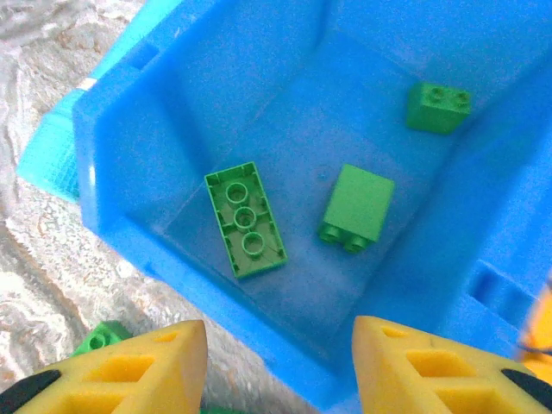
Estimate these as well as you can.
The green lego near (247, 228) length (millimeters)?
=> Roughly 63 millimeters.
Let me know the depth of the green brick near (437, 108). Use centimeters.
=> Around 21.6 centimeters.
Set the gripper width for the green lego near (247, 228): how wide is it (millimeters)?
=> I'd put it at 31 millimeters.
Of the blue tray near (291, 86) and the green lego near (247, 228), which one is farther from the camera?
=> My answer is the blue tray.
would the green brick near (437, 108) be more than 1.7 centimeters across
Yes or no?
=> yes
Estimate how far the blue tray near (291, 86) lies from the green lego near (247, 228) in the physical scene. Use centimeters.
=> Best guess: 11.8 centimeters.
